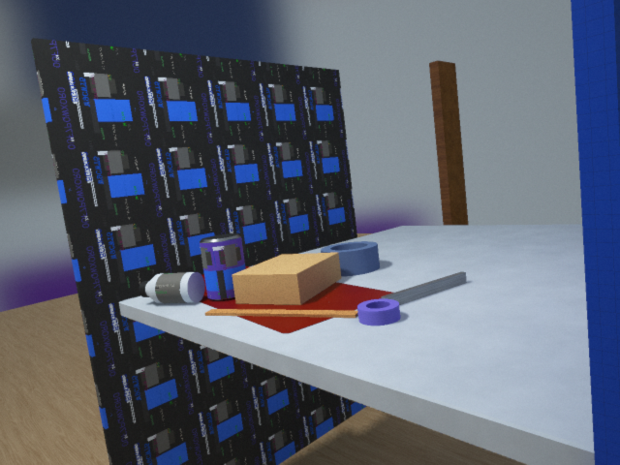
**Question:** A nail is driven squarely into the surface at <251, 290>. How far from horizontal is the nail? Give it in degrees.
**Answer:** 0°

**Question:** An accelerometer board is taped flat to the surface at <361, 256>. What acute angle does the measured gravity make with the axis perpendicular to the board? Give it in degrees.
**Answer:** 90°

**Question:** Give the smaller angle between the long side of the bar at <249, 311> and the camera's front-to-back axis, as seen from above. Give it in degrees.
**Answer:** 65°

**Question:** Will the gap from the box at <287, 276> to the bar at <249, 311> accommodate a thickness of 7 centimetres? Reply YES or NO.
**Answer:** NO

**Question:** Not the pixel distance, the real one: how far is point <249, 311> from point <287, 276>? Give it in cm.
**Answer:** 8 centimetres

